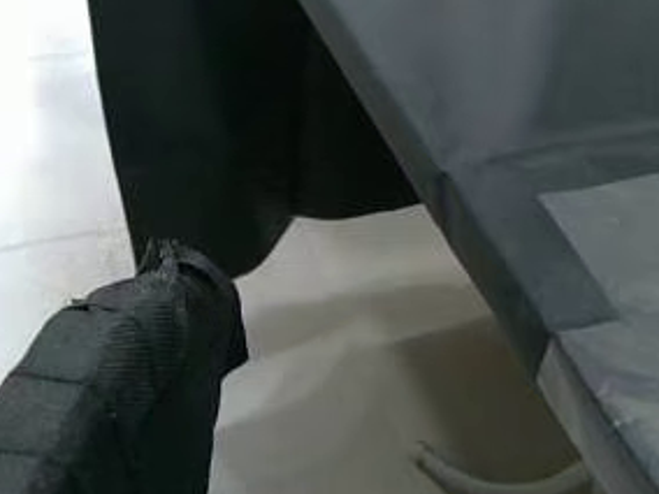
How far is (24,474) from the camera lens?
7.1 cm

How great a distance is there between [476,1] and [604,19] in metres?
0.049

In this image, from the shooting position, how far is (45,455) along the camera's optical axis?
72 mm

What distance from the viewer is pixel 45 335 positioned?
0.086 m

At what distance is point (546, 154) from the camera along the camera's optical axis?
274mm

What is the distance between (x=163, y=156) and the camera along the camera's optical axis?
91.4 centimetres

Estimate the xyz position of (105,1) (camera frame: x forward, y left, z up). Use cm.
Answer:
(80.9, 18.1, 20.3)

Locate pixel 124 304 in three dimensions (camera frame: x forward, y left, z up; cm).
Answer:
(8.9, 1.8, -0.5)

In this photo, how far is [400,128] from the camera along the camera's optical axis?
11.82 inches

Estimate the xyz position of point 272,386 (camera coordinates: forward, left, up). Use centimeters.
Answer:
(111.2, 5.9, -15.8)

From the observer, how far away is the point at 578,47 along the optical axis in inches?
12.84

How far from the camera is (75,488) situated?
73 millimetres

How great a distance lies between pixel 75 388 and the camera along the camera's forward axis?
0.078 m

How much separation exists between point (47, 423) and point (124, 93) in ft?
2.673
